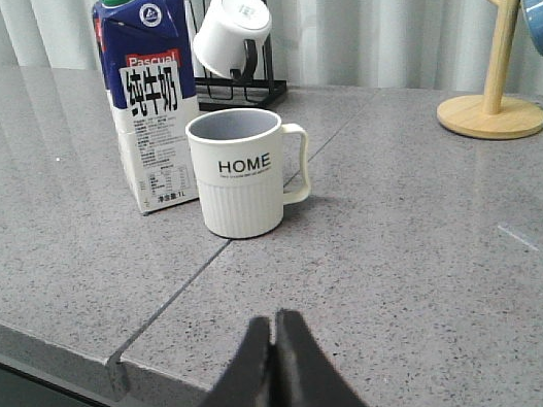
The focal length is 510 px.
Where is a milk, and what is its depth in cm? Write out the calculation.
Position in the image: (146, 99)
Opposite edges: (109, 103), (196, 91)
Span in the image = sqrt((196 - 109)**2 + (103 - 91)**2) = 88 px
Real span ~ 7.7 cm
Distance from the camera = focal length * real span / span in the image = 510 * 7.7 / 88 = 44.6 cm
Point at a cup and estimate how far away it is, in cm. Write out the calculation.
Position in the image: (242, 175)
Opposite edges: (241, 108), (266, 233)
Span in the image = sqrt((266 - 241)**2 + (233 - 108)**2) = 127 px
Real span ~ 11.5 cm
Distance from the camera = focal length * real span / span in the image = 510 * 11.5 / 127 = 46.2 cm
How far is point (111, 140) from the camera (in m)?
0.706
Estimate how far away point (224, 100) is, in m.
0.812
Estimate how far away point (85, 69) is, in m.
1.092
